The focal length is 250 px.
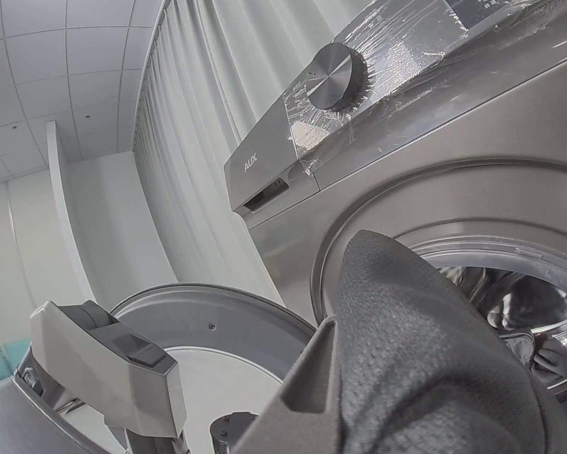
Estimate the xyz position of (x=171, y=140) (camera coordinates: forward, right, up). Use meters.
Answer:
(2.213, -1.081, 0.767)

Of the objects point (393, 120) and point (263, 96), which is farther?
point (263, 96)

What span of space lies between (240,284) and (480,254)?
5.952 ft

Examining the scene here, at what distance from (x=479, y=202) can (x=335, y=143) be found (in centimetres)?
13.4

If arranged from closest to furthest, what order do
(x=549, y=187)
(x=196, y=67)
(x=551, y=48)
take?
(x=551, y=48)
(x=549, y=187)
(x=196, y=67)

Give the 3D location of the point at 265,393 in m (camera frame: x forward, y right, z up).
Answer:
(0.337, -0.037, -0.243)

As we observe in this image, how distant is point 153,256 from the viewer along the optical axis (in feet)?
12.043

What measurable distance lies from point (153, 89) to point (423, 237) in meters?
3.104

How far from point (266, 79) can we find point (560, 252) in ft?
3.737

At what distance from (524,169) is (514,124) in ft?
0.106

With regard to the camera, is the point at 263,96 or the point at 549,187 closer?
the point at 549,187

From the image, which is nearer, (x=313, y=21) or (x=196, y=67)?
(x=313, y=21)

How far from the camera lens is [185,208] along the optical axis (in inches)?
92.37

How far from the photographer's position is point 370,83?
159 mm

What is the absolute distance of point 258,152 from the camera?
1.046 ft

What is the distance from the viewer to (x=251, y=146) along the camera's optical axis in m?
0.332

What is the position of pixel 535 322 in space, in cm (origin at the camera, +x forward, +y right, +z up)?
(34.7, 52.5, -24.1)

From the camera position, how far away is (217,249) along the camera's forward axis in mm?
1991

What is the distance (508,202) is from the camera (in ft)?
0.415

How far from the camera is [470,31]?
0.292ft

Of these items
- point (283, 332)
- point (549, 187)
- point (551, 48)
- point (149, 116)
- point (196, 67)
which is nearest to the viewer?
point (551, 48)

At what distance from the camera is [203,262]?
7.929 ft

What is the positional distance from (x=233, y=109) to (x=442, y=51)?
1284 mm
